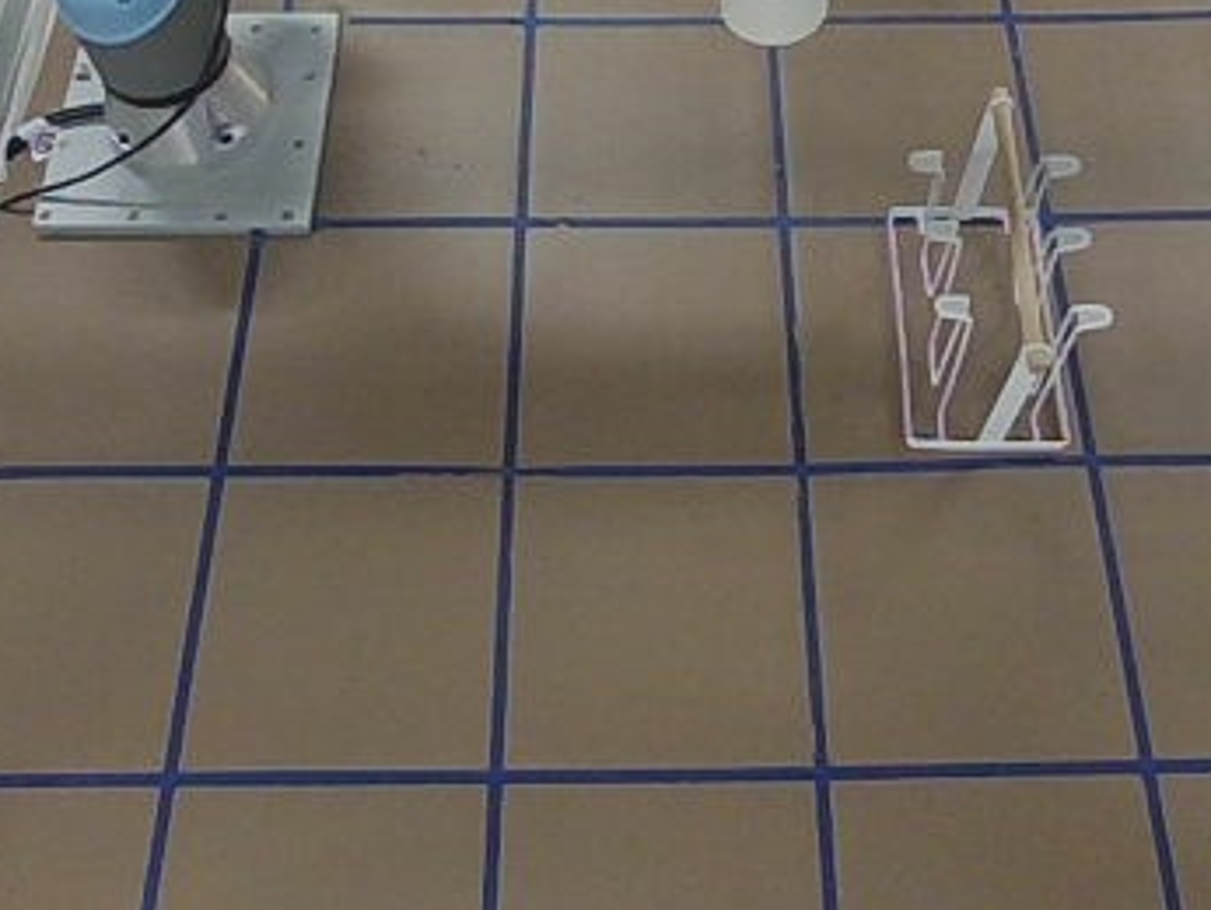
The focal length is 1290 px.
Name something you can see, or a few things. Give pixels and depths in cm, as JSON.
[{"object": "white wire cup rack", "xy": [985, 337], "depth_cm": 111.7}]
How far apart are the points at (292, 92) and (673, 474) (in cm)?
52.6
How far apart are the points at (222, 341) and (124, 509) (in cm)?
16.2
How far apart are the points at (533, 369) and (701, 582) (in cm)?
23.4
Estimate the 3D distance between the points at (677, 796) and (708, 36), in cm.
71.5
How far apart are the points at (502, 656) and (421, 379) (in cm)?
25.0
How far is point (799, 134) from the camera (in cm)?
122.9
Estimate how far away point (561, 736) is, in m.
0.96
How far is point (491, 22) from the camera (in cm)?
130.2
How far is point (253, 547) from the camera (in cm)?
103.3
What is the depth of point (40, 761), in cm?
95.3
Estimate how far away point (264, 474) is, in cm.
106.4
